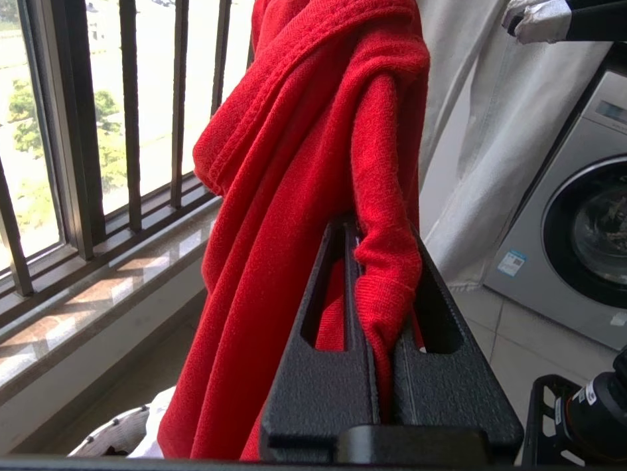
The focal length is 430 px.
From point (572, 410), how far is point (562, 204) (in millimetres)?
985

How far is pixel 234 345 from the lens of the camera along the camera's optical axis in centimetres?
14.6

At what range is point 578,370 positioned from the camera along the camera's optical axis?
4.533 ft

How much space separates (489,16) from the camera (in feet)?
2.10

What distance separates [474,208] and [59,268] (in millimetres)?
819

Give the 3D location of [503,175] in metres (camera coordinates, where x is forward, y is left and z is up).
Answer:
(0.712, -0.319, 0.101)

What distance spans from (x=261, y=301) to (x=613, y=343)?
175.4 centimetres

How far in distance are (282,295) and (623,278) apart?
5.315 ft

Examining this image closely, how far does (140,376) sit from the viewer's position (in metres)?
1.11

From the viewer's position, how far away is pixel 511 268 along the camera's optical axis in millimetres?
1509

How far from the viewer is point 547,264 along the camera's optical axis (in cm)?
144.4

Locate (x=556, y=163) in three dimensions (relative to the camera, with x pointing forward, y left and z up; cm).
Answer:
(127.2, -73.6, 21.9)

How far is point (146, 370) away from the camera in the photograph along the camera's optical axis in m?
1.11

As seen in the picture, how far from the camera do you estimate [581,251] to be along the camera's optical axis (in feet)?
4.70

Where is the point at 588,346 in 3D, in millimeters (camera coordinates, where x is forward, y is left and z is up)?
(1480, -981, -395)

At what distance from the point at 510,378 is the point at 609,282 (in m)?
0.49

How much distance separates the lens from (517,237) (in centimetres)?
143.5
